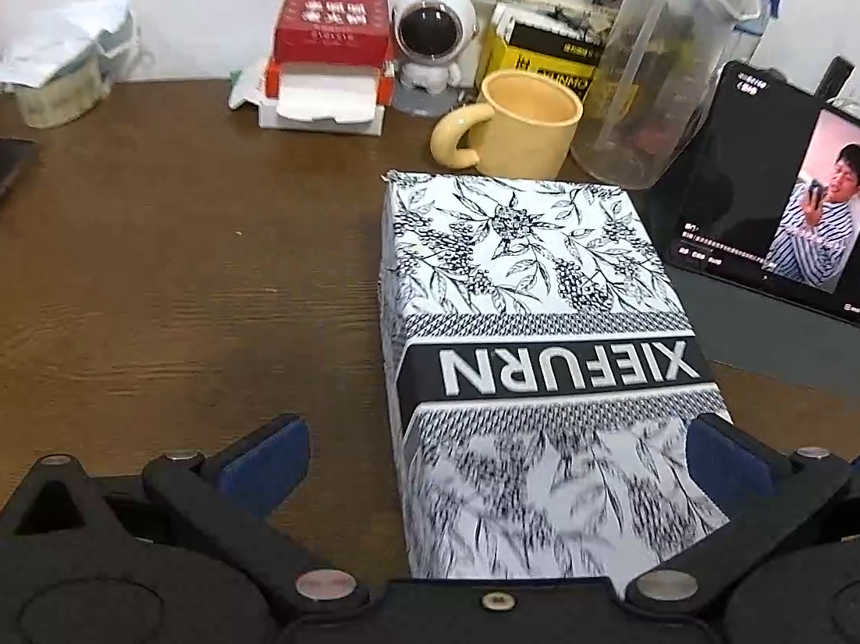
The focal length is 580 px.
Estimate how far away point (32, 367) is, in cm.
27.7
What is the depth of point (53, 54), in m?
0.397
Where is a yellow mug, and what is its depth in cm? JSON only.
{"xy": [524, 122], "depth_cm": 46.2}
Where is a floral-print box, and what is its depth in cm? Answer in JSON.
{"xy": [545, 368], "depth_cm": 25.6}
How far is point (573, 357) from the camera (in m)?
0.264
